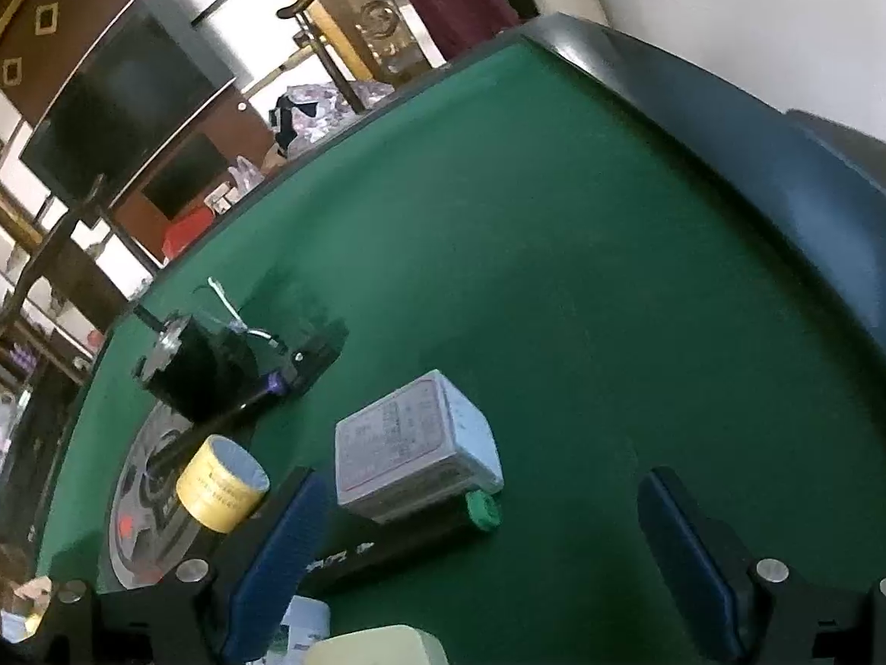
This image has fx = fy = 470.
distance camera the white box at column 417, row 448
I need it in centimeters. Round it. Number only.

14

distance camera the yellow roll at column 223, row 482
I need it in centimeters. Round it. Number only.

19

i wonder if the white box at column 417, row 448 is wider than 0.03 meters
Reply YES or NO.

YES

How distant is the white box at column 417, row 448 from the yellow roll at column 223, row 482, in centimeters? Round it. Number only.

11

